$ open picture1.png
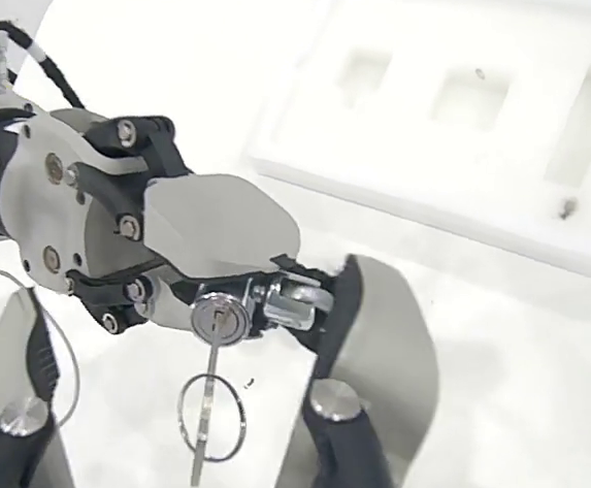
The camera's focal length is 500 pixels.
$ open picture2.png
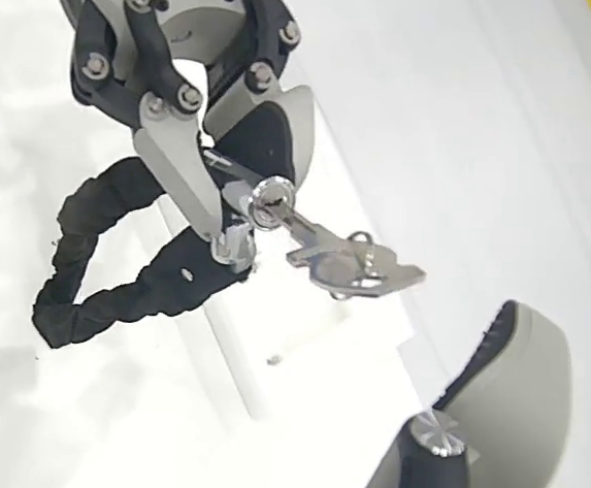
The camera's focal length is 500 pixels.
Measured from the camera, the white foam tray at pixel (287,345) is 496 mm away.
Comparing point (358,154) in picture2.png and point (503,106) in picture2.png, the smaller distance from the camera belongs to point (358,154) in picture2.png.
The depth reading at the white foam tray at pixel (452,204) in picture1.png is 415 mm.
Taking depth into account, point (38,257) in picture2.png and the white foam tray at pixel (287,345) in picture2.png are 253 mm apart.
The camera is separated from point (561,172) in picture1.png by 409 mm.
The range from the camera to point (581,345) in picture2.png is 1866 mm.
